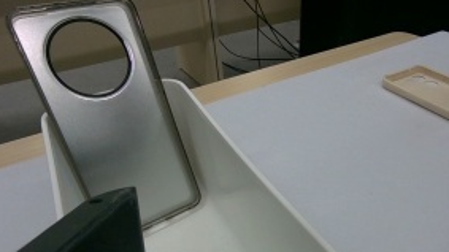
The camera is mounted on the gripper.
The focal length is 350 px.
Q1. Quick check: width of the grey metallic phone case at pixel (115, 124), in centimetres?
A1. 8 cm

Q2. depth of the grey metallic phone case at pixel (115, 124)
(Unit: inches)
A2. 10 in

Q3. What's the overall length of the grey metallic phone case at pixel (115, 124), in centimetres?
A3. 16 cm

